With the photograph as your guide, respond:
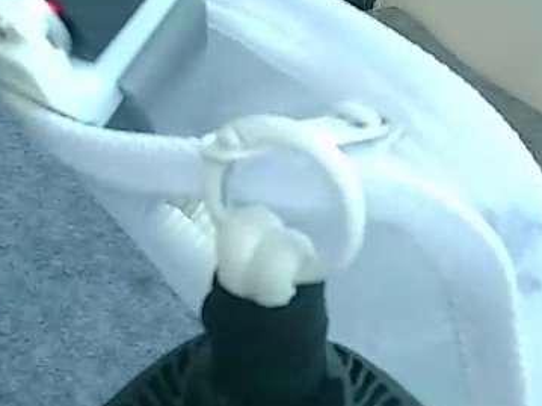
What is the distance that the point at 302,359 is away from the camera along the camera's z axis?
0.366ft

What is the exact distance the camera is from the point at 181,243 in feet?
0.543

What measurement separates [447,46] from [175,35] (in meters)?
0.554

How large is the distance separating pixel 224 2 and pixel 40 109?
0.139 feet

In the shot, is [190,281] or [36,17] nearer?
[36,17]

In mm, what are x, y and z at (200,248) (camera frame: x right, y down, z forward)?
(-17, 11, 164)

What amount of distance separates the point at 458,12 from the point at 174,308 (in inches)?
16.47

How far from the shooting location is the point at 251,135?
103 millimetres

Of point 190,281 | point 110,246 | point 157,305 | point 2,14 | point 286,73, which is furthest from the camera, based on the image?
point 110,246

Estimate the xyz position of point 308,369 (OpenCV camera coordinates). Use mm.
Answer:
(6, 28, 113)

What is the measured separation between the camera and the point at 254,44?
0.131m

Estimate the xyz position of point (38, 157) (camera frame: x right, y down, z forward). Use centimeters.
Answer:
(-14.7, -2.9, 44.3)

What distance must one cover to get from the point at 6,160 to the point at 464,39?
0.404 m

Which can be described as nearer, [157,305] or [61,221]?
[157,305]

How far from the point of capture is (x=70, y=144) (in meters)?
0.115

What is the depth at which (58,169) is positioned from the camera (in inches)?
17.04

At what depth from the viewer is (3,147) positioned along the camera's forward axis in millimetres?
450

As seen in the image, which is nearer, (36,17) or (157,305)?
(36,17)

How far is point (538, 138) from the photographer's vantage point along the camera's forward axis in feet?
1.669

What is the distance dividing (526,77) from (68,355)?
16.91 inches

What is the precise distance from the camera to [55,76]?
10.6cm

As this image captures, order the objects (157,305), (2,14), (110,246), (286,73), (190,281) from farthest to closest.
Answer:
(110,246)
(157,305)
(190,281)
(286,73)
(2,14)
